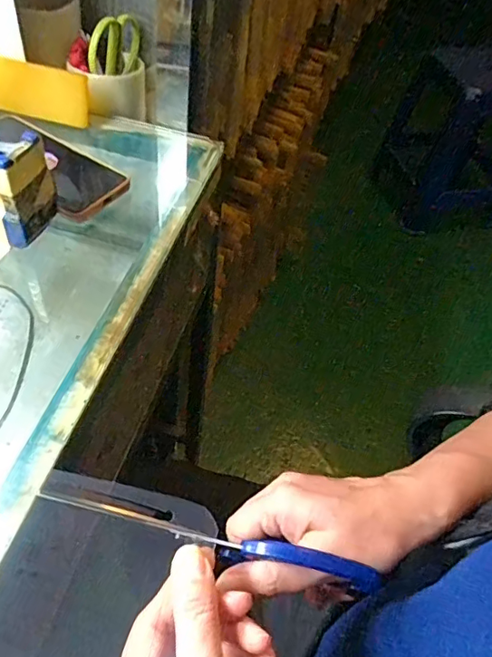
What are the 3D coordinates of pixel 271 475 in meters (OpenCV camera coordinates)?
(0.058, 0.348, 1.191)

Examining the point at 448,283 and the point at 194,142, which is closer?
the point at 194,142

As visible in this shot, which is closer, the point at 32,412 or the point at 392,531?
the point at 392,531

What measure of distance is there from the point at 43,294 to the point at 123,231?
0.14 meters

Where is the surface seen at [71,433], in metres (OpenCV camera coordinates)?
(-0.115, 0.070, 0.328)

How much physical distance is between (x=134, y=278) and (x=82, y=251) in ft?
0.96

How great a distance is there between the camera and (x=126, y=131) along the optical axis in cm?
57.0

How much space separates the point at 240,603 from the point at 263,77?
692 mm

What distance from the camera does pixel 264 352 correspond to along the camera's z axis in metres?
1.27

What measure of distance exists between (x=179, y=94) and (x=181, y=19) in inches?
3.64

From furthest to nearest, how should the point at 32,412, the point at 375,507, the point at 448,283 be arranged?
the point at 448,283 > the point at 32,412 > the point at 375,507

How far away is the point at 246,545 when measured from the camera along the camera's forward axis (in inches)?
10.47

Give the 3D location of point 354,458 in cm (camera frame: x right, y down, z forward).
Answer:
(27.5, 33.6, 130.7)

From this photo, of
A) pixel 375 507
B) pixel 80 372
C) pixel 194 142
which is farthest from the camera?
pixel 194 142

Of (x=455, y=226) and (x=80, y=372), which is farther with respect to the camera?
(x=455, y=226)

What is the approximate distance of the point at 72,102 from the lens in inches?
21.86

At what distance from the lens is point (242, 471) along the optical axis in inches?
47.02

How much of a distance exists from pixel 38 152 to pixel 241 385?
3.046 feet

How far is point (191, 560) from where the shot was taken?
242 mm

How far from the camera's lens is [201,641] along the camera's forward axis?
0.703 feet

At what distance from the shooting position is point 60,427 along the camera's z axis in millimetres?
326

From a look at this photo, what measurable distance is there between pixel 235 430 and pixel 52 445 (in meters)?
0.94

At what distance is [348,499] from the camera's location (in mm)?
283
